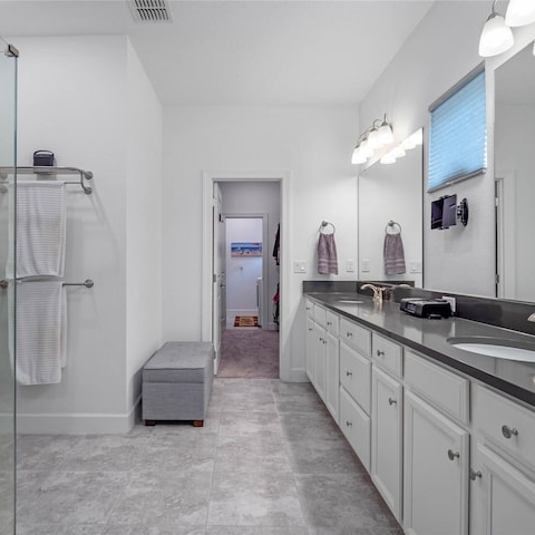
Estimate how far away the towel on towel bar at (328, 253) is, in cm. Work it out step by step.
Edges: (326, 233), (327, 274)
True size ~ 37.9 cm
Size in pixels = sqrt((327 - 326)**2 + (274 - 233)**2) = 41 px
Focal length ~ 350 px
Depth = focal length * true size / size in pixels = 350 * 37.9 / 41 = 323.5 cm
